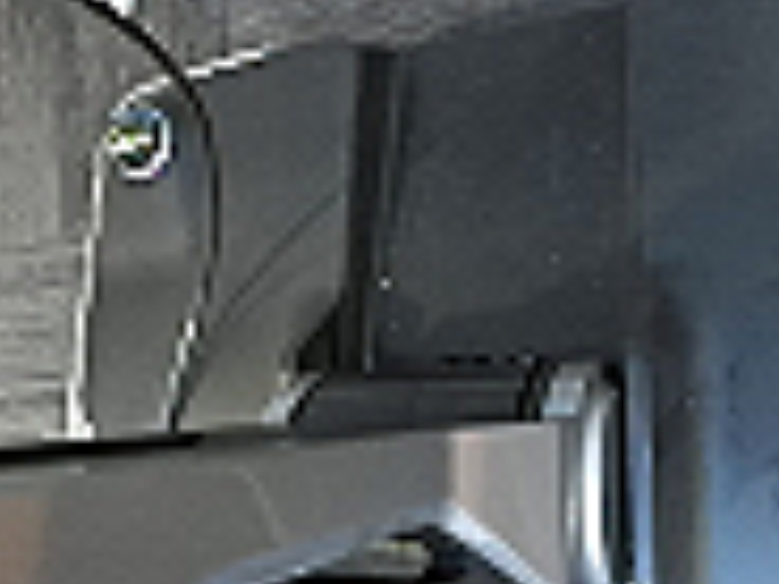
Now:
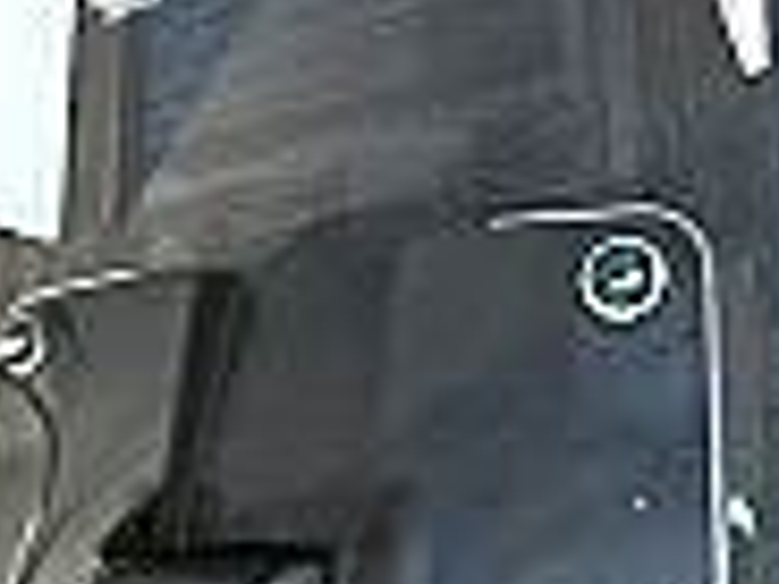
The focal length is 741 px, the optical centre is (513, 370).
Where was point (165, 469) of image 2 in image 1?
[343, 276]
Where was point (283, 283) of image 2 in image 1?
[463, 57]
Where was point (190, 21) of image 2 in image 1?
out of view
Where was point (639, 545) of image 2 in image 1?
out of view
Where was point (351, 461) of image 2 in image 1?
[583, 255]
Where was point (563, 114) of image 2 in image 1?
out of view
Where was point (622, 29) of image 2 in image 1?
out of view
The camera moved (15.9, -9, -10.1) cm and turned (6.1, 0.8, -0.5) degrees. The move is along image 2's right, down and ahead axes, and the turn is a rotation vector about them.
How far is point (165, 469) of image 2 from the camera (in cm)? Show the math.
Same point in image 1: (343, 276)
Lens distortion: small
Without the rotation = (343, 276) rotated by (-6.1, -0.8, 0.5) degrees = (334, 354)
Shift in x = 334 − 165 = 169 px
Pixels from centre = 334 − 513 = -179 px
Depth = (focal length × move right − pixels from centre × move ahead) / shift = (741 × 15.9 − (-179) × (-10.1)) / 169 = (11781.9 − 1807.9) / 169 = 9974 / 169 = 59.0 cm
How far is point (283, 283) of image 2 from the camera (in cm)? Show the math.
Same point in image 1: (463, 57)
Lens distortion: small
Without the rotation = (463, 57) rotated by (-6.1, -0.8, 0.5) degrees = (457, 146)
Shift in x = 457 − 283 = 174 px
Pixels from centre = 457 − 513 = -56 px
Depth = (focal length × move right − pixels from centre × move ahead) / shift = (741 × 15.9 − (-56) × (-10.1)) / 174 = (11781.9 − 565.6) / 174 = 11216.3 / 174 = 64.5 cm
